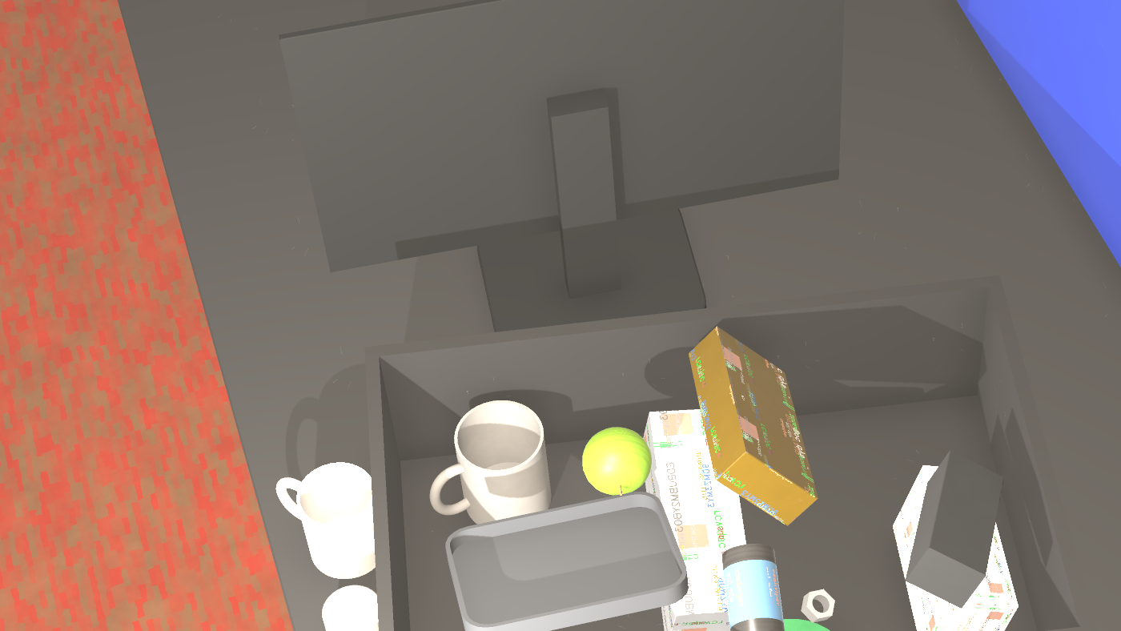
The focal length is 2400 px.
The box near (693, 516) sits 2.2 metres from the camera.
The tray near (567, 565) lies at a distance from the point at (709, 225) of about 0.6 metres.
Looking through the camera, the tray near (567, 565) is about 2.1 metres away.
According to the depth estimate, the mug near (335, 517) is 2.3 metres from the camera.
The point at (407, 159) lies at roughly 2.3 metres from the camera.
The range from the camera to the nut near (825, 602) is 2.2 metres.
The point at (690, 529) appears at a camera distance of 2.2 metres.
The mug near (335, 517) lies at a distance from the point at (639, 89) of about 0.5 metres.
